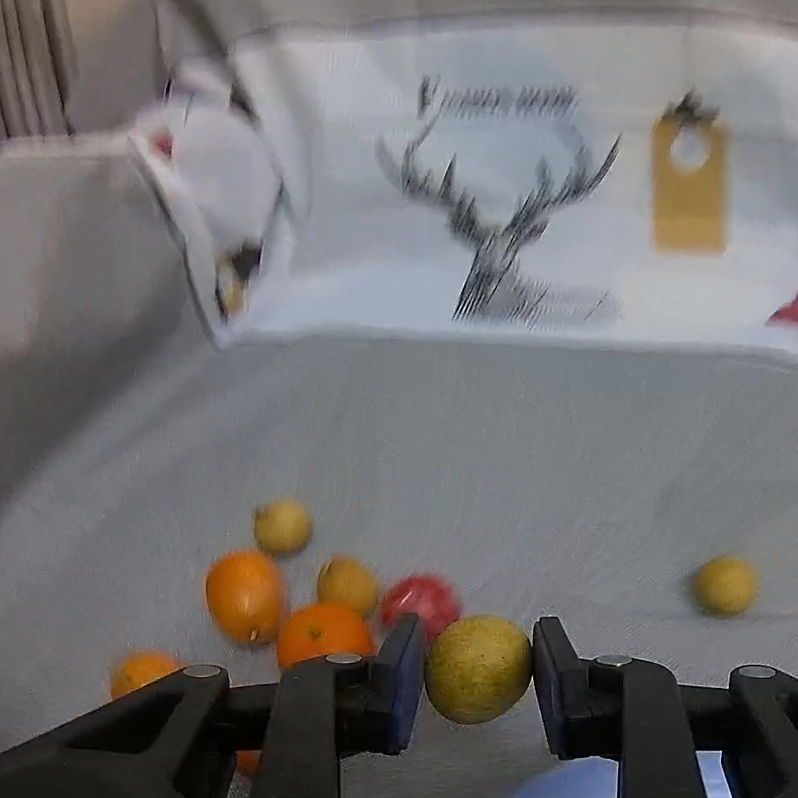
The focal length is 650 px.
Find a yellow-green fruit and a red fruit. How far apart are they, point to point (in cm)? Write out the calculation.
Yellow-green fruit: pixel (479, 658), depth ≈ 13.1 cm
Red fruit: pixel (426, 595), depth ≈ 25.2 cm
Gap in the image plane ≈ 2.2 cm
Depth gap = 25.2 - 13.1 = 12.1 cm
Distance = sqrt(gap in the image plane^2 + depth gap^2) = sqrt(2.2^2 + 12.1^2) = 12.3 cm
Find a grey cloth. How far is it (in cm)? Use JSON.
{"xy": [27, 447], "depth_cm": 30.3}
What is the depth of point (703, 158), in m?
0.446
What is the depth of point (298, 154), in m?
0.482
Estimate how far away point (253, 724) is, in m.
0.085
